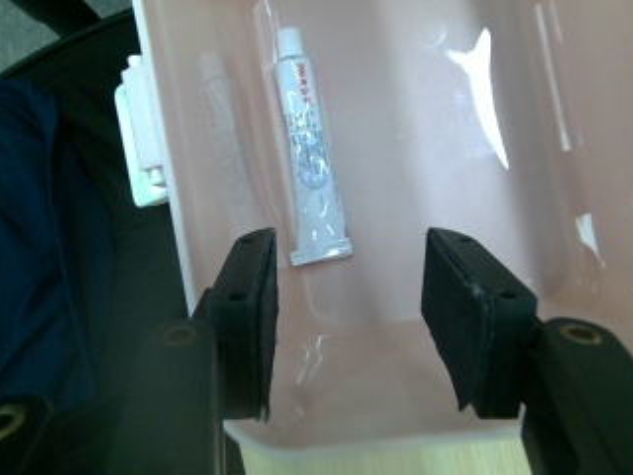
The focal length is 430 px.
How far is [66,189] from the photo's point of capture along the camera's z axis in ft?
1.122

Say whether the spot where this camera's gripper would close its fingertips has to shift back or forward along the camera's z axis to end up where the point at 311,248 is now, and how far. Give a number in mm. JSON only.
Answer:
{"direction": "forward", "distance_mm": 129}

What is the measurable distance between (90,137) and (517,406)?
0.386 metres

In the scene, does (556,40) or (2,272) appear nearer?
(556,40)

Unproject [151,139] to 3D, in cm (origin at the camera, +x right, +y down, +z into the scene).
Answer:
(-5.1, -3.0, 13.3)

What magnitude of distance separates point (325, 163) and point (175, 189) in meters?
0.120

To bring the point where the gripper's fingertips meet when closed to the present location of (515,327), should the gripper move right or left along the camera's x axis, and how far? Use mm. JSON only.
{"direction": "right", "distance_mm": 26}

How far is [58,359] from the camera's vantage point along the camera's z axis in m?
0.335

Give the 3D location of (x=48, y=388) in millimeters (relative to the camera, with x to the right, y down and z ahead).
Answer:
(-213, 120, 338)

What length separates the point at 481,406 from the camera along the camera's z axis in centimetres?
7.8

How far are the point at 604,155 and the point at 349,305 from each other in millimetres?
153

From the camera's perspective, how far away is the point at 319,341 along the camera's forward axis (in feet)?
0.815

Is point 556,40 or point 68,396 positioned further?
point 68,396

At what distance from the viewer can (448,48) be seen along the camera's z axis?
23.1 cm

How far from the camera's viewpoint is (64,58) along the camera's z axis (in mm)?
462

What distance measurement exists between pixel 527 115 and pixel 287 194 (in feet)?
0.441

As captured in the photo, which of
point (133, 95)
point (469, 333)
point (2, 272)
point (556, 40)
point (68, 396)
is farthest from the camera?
point (68, 396)

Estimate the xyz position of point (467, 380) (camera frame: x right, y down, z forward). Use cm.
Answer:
(2.8, 2.7, 8.0)

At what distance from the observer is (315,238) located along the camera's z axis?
0.241 metres

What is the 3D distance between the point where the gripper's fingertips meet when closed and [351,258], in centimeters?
13.4

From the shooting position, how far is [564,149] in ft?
0.726

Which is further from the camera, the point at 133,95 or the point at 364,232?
the point at 364,232

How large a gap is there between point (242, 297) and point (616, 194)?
22.0 cm

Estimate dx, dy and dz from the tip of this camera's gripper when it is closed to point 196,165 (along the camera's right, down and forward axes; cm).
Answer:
(-5.0, -3.2, 3.7)

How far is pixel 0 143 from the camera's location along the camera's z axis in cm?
33.4

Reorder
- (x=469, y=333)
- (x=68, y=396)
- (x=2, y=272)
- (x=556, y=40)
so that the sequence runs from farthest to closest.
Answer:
(x=68, y=396), (x=2, y=272), (x=556, y=40), (x=469, y=333)

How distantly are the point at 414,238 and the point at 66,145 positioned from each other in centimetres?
29.7
